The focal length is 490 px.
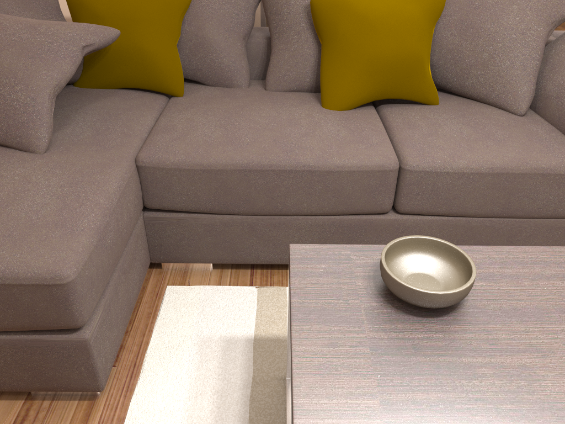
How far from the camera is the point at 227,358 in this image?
5.61 feet

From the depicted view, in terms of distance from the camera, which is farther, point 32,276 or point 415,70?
point 415,70

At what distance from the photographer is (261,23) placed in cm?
296

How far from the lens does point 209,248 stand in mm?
2027

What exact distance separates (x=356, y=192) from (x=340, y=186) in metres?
0.07

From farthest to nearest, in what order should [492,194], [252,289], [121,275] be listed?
1. [252,289]
2. [492,194]
3. [121,275]

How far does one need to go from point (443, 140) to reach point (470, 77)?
0.48m

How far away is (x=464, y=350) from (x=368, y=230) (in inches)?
38.1

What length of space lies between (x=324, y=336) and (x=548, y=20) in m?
1.81

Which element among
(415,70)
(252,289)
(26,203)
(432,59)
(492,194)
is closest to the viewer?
(26,203)

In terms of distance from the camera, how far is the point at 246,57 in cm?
248

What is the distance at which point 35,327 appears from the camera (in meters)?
1.37

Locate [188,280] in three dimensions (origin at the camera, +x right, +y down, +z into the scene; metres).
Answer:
(-0.39, 0.29, 2.06)

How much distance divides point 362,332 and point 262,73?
1874 millimetres

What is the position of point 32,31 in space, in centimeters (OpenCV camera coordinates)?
(-95, -69, 186)

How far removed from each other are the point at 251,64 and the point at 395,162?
1.14 m

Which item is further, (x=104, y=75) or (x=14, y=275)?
(x=104, y=75)

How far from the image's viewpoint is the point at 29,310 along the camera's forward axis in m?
1.33

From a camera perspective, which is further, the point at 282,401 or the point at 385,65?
the point at 385,65

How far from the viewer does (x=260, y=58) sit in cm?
259

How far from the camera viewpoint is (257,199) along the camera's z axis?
6.19ft

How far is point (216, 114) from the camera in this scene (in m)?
2.10

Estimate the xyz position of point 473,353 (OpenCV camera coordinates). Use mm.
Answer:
(401, 297, 1030)
